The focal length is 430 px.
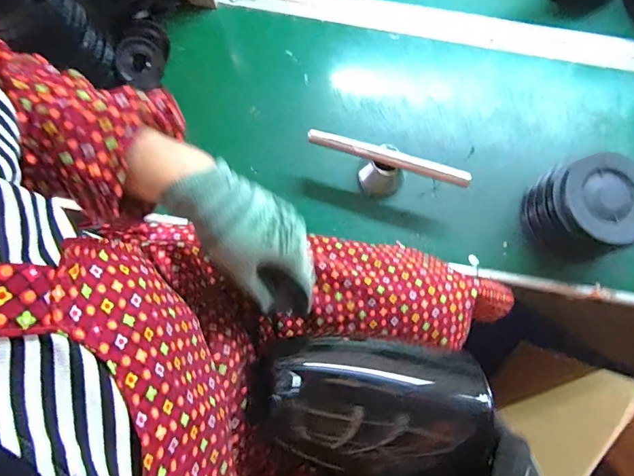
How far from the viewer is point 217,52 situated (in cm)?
62.1

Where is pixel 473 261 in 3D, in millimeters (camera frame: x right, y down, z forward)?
(204, 31, 564)

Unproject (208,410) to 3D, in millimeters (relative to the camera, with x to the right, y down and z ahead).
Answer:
(-76, 120, 305)

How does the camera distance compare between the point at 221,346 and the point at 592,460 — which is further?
the point at 592,460

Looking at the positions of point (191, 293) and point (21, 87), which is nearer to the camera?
point (21, 87)

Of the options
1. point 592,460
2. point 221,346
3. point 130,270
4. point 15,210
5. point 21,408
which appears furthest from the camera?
point 592,460

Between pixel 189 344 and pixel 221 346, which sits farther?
pixel 221 346

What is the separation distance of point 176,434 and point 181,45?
540mm

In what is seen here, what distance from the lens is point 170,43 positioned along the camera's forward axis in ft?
2.012

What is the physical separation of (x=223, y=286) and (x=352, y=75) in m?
0.363

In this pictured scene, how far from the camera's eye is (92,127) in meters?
0.315

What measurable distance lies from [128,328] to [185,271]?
148 millimetres

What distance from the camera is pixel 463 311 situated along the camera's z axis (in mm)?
467

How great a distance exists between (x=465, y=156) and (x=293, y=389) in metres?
0.418

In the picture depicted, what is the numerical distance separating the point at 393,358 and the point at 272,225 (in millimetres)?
162

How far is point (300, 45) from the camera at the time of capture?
2.054ft

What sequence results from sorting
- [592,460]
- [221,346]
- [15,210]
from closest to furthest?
[15,210]
[221,346]
[592,460]

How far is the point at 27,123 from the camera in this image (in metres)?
0.315

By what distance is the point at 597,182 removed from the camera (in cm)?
50.9

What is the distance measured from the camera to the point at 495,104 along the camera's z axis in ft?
2.013

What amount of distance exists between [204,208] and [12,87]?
0.158 metres

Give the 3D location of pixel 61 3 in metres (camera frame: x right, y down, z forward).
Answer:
(-0.275, -0.253, 0.469)

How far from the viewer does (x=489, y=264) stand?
568 millimetres
